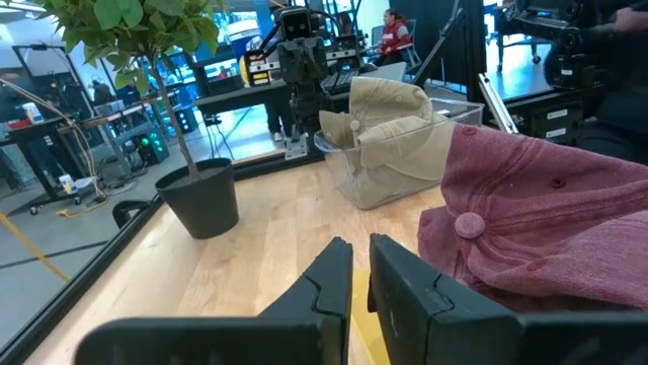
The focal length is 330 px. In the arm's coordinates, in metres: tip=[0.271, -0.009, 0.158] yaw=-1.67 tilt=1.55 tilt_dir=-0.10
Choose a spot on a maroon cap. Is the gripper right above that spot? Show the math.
Maroon cap: at (537, 234)
Spot straight below the gripper: below the picture
Gap right in the picture ≈ 0.106 m
Gap up in the picture ≈ 0.079 m
Picture right, in the arm's axes = (cos(yaw), sin(yaw)) = (cos(-1.67), sin(-1.67)) = (-0.099, -0.995)
Picture up, in the arm's axes = (-sin(yaw), cos(yaw)) = (0.995, -0.099)
Move = gap right × picture right + gap up × picture up = 0.106 × (-0.099, -0.995) + 0.079 × (0.995, -0.099) = (0.068, -0.113) m
Goal = tip + move = (0.271, -0.009) + (0.068, -0.113) = (0.339, -0.122) m
Distance to move = √(0.068² + (-0.113)²) = 0.132 m
Lined up (within 0.02 m)? 0.132 ≥ 0.02, so no
